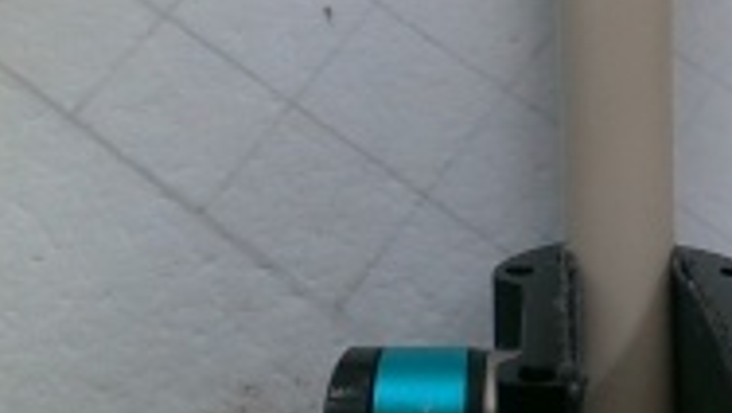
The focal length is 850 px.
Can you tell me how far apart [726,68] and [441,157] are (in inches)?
1.73

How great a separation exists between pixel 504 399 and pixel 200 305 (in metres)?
0.060

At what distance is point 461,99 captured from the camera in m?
0.123

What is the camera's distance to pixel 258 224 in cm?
12.2

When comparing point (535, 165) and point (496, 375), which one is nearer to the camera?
point (496, 375)

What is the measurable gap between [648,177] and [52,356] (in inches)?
3.20

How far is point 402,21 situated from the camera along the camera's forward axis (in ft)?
0.422

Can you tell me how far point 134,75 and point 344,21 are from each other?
3.1 cm

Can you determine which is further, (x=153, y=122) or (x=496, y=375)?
(x=153, y=122)

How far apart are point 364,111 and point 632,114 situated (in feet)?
0.148

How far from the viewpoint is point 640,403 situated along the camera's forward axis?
8.6 centimetres

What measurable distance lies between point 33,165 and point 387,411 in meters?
0.075

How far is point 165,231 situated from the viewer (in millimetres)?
124

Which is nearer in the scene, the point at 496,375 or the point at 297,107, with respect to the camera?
the point at 496,375

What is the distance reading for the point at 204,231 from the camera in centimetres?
12.3

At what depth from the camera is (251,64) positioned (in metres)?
0.130

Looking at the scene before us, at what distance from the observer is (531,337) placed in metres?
0.075

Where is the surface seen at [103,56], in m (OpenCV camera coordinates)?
(-0.037, -0.021, 0.134)

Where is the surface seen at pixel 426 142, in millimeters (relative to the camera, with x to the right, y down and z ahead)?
(9, -9, 122)

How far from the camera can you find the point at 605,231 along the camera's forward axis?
90mm

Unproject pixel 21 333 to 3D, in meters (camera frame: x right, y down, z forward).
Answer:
(-0.045, 0.017, 0.122)
